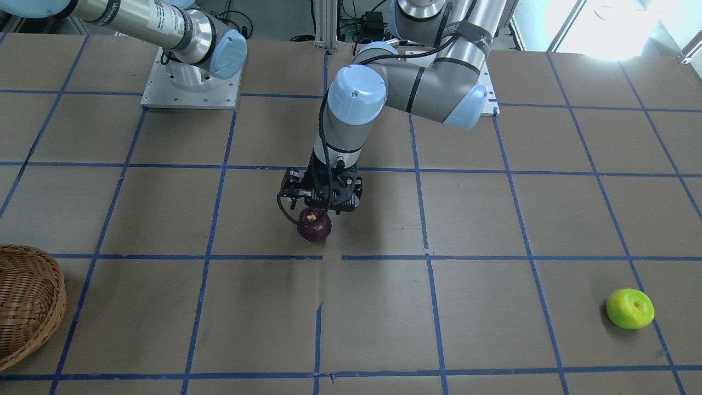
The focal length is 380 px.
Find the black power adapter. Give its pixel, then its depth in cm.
(371, 24), 223.1 cm
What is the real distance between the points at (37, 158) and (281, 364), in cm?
79.4
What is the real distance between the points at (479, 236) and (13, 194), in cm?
109.8
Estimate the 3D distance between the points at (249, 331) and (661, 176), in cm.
109.8
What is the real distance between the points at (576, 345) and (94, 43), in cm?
150.8
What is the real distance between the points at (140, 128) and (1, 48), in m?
0.562
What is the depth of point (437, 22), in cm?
95.4
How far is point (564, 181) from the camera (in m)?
0.988
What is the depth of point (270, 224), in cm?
89.0
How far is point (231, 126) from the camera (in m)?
1.031
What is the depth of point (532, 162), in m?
1.008
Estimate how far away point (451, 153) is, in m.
1.014
